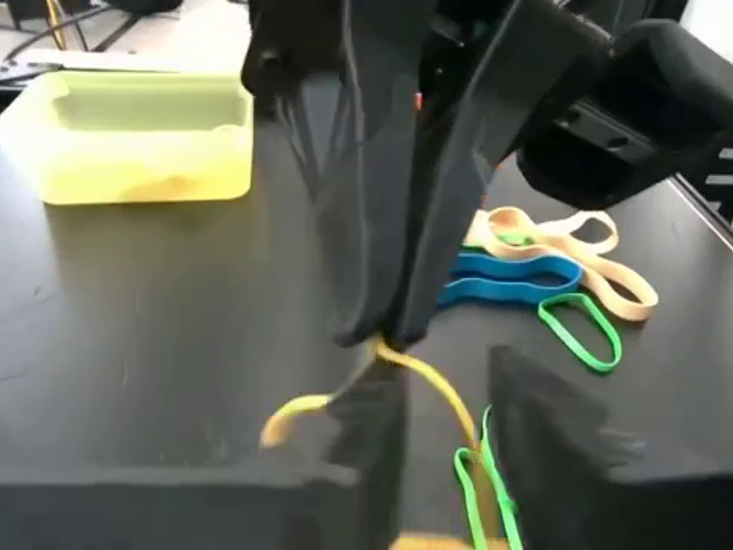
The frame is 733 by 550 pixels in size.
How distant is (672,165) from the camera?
14.4 cm

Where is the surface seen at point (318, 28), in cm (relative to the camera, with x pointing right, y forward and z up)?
(-1.0, 10.9, 5.4)

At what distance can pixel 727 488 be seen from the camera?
34 millimetres

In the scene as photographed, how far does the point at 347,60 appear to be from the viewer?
0.313 feet

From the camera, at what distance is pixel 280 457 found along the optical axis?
6.1 centimetres

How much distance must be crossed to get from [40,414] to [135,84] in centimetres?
33.5

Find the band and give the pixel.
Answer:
(300, 413)

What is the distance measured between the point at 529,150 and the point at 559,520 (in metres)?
0.128

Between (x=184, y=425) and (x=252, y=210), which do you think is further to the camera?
(x=252, y=210)

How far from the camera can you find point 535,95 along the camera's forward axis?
0.108 metres

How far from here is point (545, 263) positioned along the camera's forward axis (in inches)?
14.74

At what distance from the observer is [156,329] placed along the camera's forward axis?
330mm

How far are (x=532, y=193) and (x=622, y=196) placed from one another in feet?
1.082

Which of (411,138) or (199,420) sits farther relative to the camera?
(199,420)

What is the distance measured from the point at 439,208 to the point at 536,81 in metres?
0.039

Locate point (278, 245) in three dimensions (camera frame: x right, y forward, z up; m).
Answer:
(-0.069, 0.400, 0.023)

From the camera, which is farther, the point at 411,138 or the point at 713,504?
the point at 411,138

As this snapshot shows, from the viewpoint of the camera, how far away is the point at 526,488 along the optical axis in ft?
0.256
